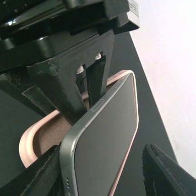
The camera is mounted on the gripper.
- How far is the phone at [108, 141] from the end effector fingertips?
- 26 mm
